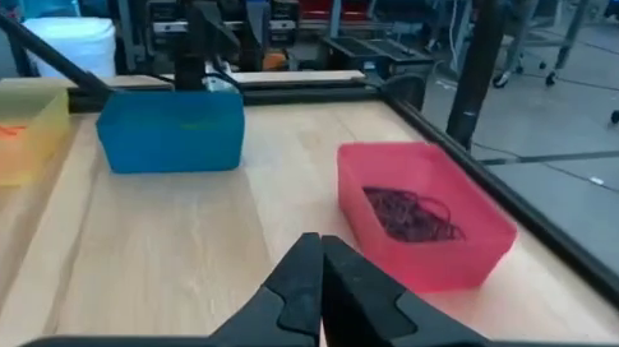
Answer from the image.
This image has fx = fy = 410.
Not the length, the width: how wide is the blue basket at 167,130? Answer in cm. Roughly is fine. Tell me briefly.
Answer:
Close to 17 cm.
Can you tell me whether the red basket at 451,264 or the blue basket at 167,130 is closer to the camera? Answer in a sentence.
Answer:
The closer one is the red basket.
